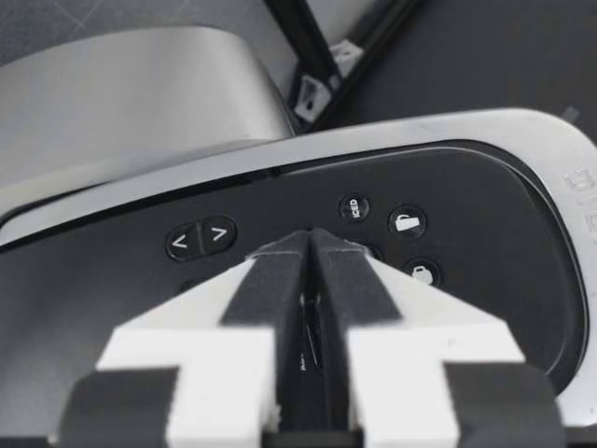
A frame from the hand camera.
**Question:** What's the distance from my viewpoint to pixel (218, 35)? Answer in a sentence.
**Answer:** Looking through the camera, pixel (218, 35) is about 22.1 cm away.

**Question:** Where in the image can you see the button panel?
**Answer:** (372, 225)

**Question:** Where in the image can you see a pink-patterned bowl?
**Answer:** The camera can't see the pink-patterned bowl from here.

